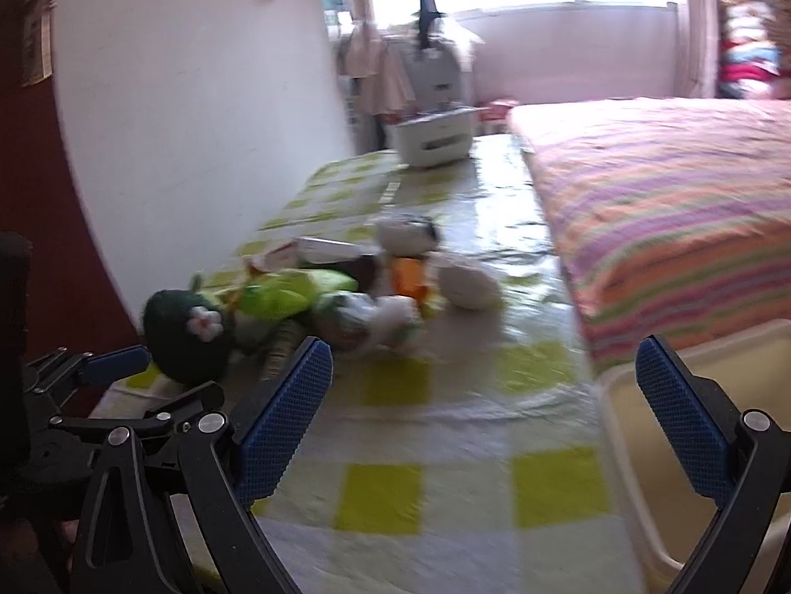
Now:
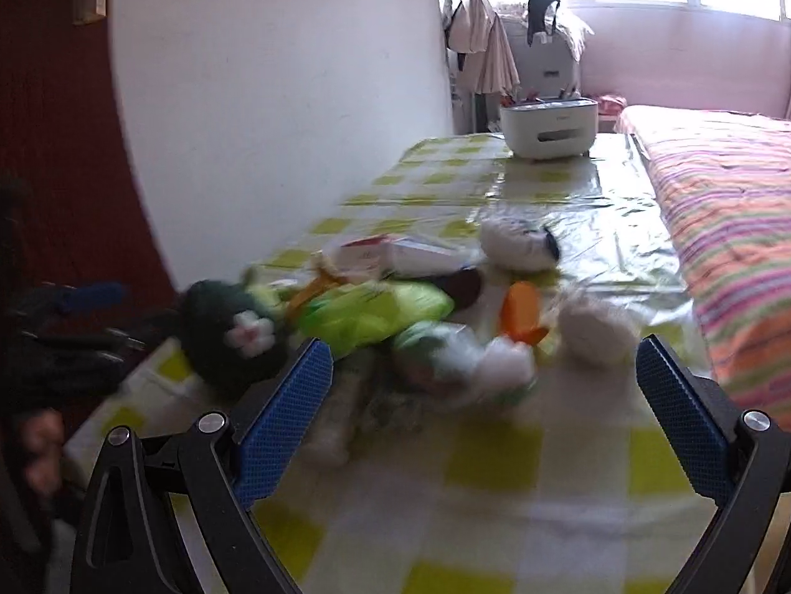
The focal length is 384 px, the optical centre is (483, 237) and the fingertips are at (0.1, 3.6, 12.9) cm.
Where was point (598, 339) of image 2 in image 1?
[468, 290]
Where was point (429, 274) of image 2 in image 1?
[335, 261]
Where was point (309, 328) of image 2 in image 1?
[248, 307]
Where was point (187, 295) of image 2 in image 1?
[146, 306]
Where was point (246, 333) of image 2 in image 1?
[201, 321]
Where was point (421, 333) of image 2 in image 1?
[330, 299]
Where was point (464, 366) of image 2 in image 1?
[362, 316]
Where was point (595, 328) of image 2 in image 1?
[461, 278]
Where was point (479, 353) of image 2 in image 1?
[374, 308]
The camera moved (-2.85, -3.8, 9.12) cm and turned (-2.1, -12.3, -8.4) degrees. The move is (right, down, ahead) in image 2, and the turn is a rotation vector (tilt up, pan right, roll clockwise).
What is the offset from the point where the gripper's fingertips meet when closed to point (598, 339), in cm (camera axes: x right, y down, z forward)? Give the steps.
Same point in image 1: (468, 290)
Lens distortion: too large to triangulate
Depth by eye ≈ 26.4 cm
Right of the camera ≈ 8.4 cm
Down from the camera ≈ 7.4 cm
Offset = (right, down, depth) - fingertips = (8.4, 7.4, 26.4) - (0.1, 3.6, 12.9) = (8.3, 3.8, 13.5) cm
If I closed now, would that point be between the fingertips? no
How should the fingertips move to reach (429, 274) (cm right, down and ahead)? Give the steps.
Same point in image 1: (335, 261)
Lens distortion: small
Without the rotation = (335, 261) rotated by (2.1, 12.3, 8.4) degrees = (423, 231)
Disparity in y = 231 - 274 = -43 px
Pixels from centre = 231 - 237 = -6 px
Depth = (focal length × move down - pixels from centre × move ahead) / disparity = (384 × (-3.8) - (-6) × 9.12) / (-43) = (-1459.2 - (-54.72)) / (-43) = -1404.48 / (-43) = 32.7 cm
Right of the camera = (x - centre x) × depth / focal length = (429 - 483) × 32.7 / 384 = -4.6 cm
Down from the camera = (y - centre y) × depth / focal length = (274 - 237) × 32.7 / 384 = 3.2 cm
Offset = (right, down, depth) - fingertips = (-4.6, 3.2, 32.7) - (0.1, 3.6, 12.9) = (-4.7, -0.4, 19.8) cm
If I closed now, would that point be between the fingertips? no
